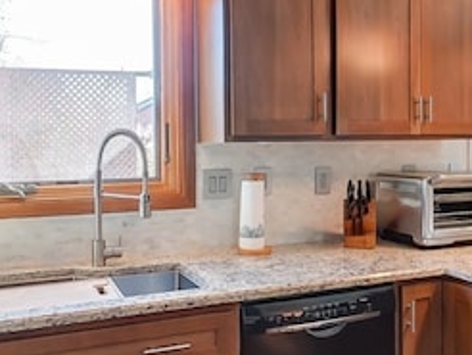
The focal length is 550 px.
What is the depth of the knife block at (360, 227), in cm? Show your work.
Edges: (354, 203), (354, 249)
Actual size: about 20.3 cm
Size in pixels = 249 - 203 = 46 px
Depth = focal length * actual size / size in pixels = 550 * 20.3 / 46 = 242.7 cm
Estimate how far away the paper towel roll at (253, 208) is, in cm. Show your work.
Edges: (252, 172), (252, 254)
Actual size: about 33.7 cm
Size in pixels = 254 - 172 = 82 px
Depth = focal length * actual size / size in pixels = 550 * 33.7 / 82 = 226.0 cm
